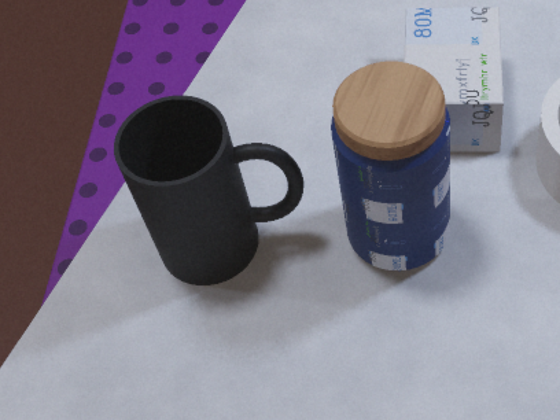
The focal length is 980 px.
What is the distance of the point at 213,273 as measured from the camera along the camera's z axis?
62.7 cm

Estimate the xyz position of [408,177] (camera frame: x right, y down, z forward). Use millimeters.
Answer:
(70, -18, 535)

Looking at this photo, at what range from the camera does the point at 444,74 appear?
641 mm

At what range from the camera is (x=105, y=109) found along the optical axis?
28.96 inches

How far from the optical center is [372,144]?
51.8 cm

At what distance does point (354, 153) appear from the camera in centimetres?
53.6

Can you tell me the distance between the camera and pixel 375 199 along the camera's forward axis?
555 mm

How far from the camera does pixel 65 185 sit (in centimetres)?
155.9

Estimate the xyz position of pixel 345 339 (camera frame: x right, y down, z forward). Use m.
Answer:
(0.040, 0.079, 0.602)

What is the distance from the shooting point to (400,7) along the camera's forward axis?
29.66 inches
